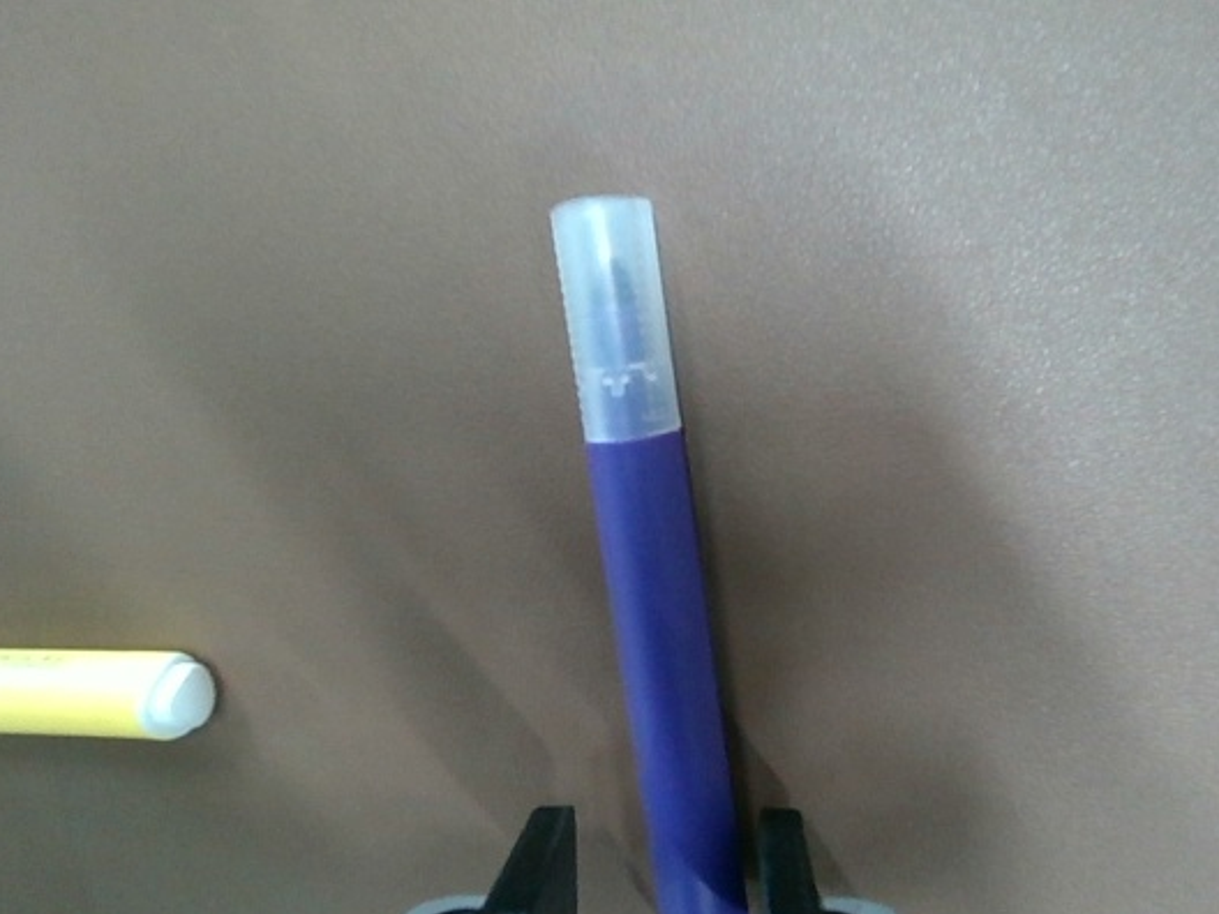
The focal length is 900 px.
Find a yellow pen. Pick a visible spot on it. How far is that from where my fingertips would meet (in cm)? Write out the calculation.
Where the fingertips would meet: pixel (662, 863), depth ≈ 16.4 cm
Yellow pen: pixel (88, 693), depth ≈ 15.5 cm
Forward = object depth − fingertip depth = 15.5 − 16.4 = -0.9 cm
Right of the fingertips ≈ -10.0 cm
Down from the fingertips ≈ -3.3 cm
Total distance = √(forward² + right² + down²) = √((-0.9)² + (-10.0)² + (-3.3)²) = 10.6 cm
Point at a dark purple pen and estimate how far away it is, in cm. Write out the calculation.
Position in the image: (663, 656)
Opposite edges: (611, 602), (704, 588)
Size in the image = √((704 − 611)² + (602 − 588)²) = 94 px
True size ≈ 1.5 cm
Depth = focal length × true size / size in the image = 900 × 1.5 / 94 = 14.4 cm
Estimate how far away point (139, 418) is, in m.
0.155
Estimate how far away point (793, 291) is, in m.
0.136
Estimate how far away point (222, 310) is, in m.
0.149
